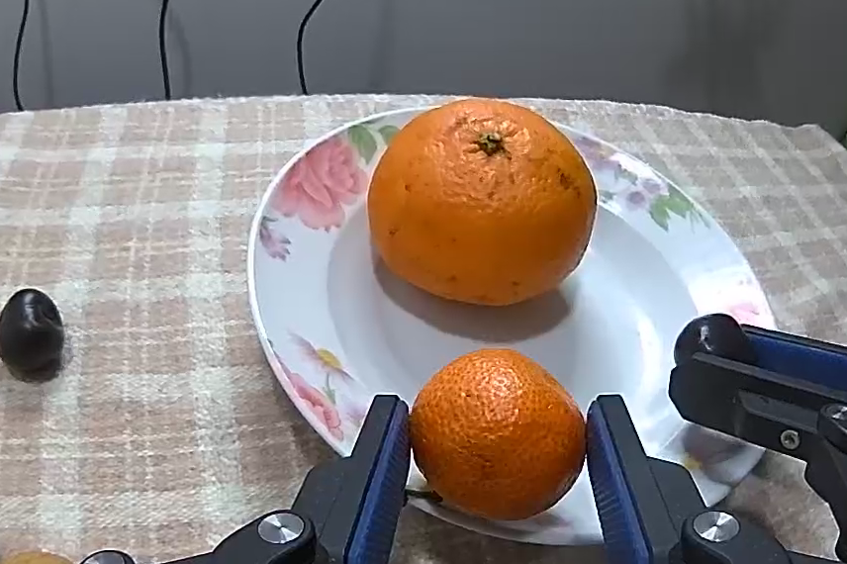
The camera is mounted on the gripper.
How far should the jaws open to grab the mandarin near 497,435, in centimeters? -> 3.5
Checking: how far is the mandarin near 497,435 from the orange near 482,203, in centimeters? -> 7.7
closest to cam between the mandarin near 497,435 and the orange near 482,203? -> mandarin
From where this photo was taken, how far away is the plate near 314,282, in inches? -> 6.9
